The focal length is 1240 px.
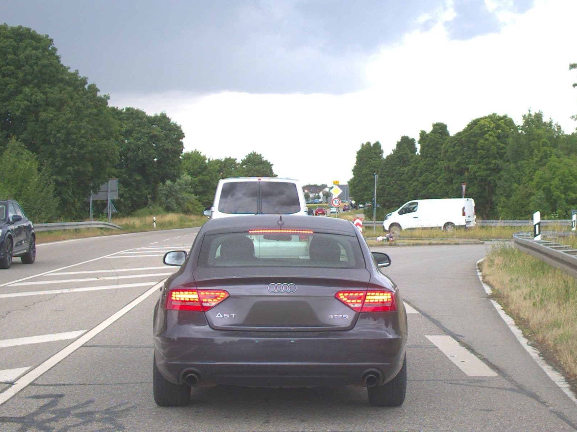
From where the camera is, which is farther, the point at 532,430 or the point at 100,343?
the point at 100,343

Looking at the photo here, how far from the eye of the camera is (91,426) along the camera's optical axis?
8.44 metres

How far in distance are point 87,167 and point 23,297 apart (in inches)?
2030

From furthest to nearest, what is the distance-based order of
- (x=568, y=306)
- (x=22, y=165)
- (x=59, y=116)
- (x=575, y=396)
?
(x=59, y=116) > (x=22, y=165) > (x=568, y=306) > (x=575, y=396)

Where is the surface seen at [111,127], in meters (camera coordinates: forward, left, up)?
(72.03, 10.30, 5.09)

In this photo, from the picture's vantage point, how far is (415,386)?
33.6 feet

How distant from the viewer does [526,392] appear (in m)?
9.94

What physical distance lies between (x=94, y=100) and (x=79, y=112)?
212 centimetres

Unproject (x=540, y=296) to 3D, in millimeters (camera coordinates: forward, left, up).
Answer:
(17342, -3537, -1120)

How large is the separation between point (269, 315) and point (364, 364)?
2.35ft

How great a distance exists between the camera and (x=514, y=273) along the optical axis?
2415 centimetres

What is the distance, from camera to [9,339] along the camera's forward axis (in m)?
13.6

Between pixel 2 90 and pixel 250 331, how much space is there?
65352 mm

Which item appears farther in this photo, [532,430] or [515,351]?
[515,351]

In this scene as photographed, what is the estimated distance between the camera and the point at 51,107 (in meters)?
70.4

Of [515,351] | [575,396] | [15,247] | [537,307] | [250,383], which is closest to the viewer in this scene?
[250,383]

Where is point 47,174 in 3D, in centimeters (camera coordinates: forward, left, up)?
(6098, 1185, 204)

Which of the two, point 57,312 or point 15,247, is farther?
point 15,247

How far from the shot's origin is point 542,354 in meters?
12.3

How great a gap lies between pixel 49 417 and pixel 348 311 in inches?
90.8

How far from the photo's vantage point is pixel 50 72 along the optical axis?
7144 cm

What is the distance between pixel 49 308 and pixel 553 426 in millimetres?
10400

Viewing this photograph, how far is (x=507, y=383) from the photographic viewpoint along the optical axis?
10.4m
